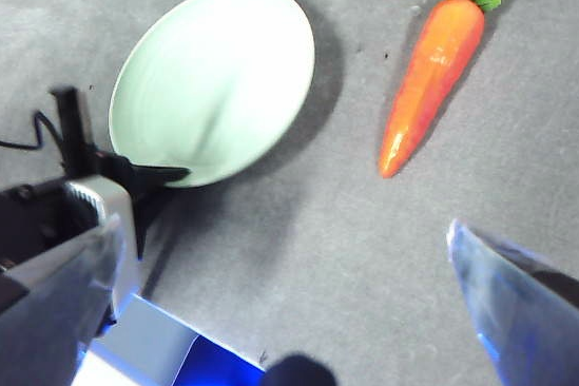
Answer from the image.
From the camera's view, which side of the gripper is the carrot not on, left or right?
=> Left.
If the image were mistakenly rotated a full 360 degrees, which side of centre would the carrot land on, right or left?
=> Right.
